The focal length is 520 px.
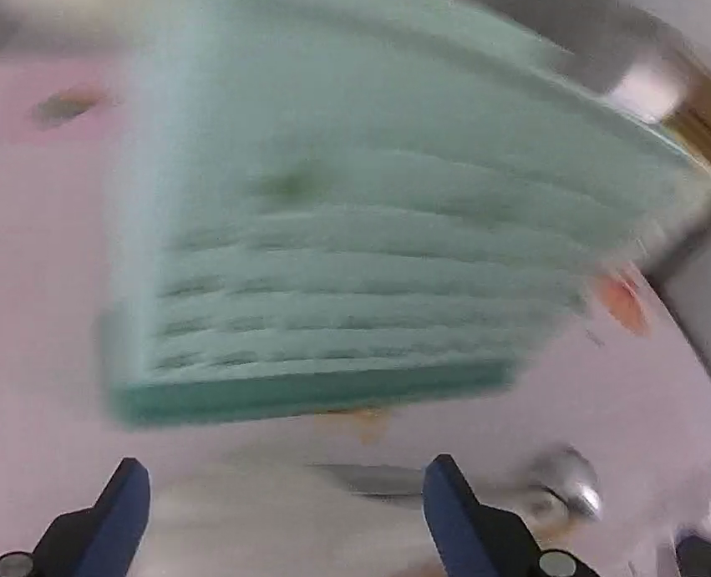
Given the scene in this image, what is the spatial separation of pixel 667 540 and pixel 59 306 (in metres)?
0.33

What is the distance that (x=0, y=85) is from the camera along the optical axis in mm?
260

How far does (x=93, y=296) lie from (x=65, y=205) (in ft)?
0.20

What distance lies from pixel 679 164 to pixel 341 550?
0.577 ft

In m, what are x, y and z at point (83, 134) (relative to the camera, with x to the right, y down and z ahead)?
(-0.152, -0.093, 0.256)

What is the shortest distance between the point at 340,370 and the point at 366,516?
5.5 cm

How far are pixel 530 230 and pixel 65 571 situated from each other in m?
0.14

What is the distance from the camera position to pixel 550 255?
0.16 m

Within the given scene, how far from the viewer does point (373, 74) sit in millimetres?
90

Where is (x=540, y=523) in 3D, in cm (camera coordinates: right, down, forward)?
(8.3, 9.8, 19.6)

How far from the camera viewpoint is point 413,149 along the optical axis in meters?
0.11

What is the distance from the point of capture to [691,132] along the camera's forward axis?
1304 millimetres

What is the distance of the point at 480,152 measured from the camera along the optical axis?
115 mm

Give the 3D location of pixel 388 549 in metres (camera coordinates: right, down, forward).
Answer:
(0.014, 0.093, 0.168)

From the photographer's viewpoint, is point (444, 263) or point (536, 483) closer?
point (444, 263)

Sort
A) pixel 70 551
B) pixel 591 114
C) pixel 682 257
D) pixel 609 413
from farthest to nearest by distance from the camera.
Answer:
pixel 682 257, pixel 609 413, pixel 591 114, pixel 70 551

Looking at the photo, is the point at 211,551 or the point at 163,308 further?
the point at 211,551

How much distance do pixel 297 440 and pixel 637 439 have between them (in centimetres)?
22.1

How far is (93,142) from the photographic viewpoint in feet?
0.83

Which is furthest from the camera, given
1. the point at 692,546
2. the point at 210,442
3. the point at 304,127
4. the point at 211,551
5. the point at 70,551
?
the point at 692,546

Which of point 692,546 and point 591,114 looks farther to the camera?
point 692,546

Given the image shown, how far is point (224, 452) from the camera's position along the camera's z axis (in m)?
0.17

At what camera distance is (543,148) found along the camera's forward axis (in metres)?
0.12
